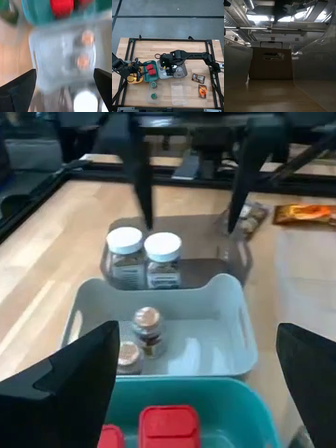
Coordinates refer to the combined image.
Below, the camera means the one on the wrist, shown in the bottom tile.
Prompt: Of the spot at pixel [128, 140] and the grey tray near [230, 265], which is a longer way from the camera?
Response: I think the grey tray near [230, 265].

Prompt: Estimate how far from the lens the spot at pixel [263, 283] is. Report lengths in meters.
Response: About 0.479 m from the camera.

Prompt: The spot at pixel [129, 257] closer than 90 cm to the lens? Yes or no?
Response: yes

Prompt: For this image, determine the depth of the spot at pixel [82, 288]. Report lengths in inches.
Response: The spot at pixel [82, 288] sits about 14.2 in away.

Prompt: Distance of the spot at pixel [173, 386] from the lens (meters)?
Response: I'd say 0.276 m.

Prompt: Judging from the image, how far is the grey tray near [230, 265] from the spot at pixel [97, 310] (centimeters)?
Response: Around 23.3 cm.

